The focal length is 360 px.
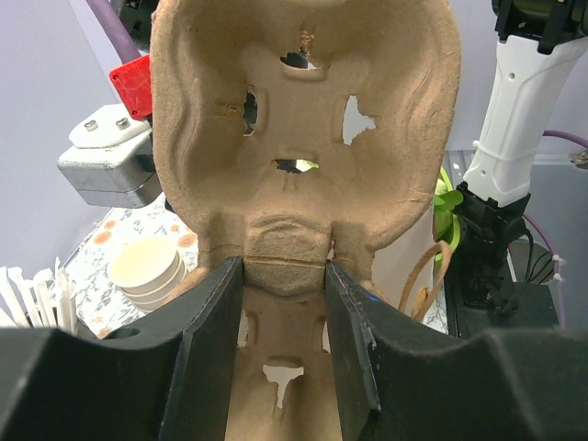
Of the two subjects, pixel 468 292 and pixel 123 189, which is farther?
pixel 468 292

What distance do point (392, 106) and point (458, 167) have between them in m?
0.688

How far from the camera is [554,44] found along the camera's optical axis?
320 mm

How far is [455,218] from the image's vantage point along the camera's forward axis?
51.8 cm

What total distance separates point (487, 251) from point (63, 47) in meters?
0.869

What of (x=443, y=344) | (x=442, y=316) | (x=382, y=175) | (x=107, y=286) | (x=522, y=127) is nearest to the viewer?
(x=443, y=344)

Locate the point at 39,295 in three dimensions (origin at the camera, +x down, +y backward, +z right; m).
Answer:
(0.082, -0.407, -0.282)

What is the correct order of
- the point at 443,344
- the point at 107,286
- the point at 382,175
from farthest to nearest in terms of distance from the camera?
1. the point at 107,286
2. the point at 382,175
3. the point at 443,344

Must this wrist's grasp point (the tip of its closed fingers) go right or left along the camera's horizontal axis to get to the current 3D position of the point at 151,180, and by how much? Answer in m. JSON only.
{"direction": "left", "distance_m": 0.054}

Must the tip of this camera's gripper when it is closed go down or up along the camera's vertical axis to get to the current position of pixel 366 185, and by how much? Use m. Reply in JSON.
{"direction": "up", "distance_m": 0.034}

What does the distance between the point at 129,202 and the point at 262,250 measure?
0.197 ft

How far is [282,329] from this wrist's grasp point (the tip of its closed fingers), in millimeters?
40

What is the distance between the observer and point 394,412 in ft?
0.199

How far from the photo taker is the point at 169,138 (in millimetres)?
120

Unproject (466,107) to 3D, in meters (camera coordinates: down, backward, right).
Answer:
(-0.230, -0.704, 0.354)

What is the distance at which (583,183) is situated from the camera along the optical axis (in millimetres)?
650

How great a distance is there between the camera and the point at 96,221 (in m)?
0.811

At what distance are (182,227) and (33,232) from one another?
0.275 m

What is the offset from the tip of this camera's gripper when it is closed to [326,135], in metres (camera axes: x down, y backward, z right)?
(-0.055, -0.002, 0.018)

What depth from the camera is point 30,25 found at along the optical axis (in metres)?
0.661

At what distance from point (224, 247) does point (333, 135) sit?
64mm

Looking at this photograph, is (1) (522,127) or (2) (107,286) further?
(2) (107,286)

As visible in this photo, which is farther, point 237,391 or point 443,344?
point 237,391

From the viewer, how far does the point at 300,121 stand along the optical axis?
151mm

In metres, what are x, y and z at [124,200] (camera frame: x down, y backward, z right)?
(-0.010, -0.149, -0.067)

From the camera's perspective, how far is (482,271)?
0.538 m

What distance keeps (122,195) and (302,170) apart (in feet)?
0.250
